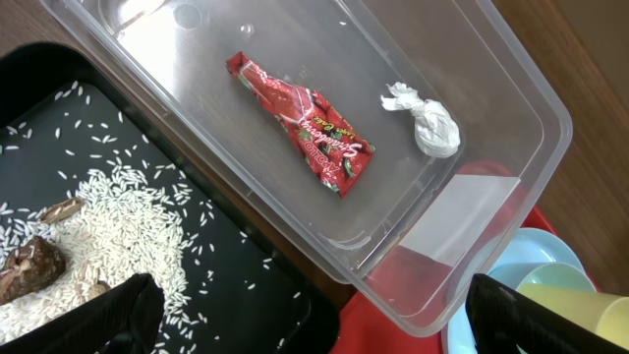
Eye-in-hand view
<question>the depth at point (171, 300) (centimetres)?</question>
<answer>23.2 centimeters</answer>
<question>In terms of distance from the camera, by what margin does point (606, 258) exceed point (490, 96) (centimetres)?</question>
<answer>12.1 centimeters</answer>
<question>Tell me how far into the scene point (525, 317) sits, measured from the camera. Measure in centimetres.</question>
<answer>6.9 centimeters</answer>
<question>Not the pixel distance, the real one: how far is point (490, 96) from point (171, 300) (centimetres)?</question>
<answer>29.2 centimeters</answer>
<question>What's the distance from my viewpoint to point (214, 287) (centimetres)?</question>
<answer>24.2 centimeters</answer>
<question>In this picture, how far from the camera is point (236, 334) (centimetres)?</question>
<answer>24.5 centimeters</answer>
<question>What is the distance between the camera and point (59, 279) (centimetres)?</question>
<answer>20.9 centimeters</answer>
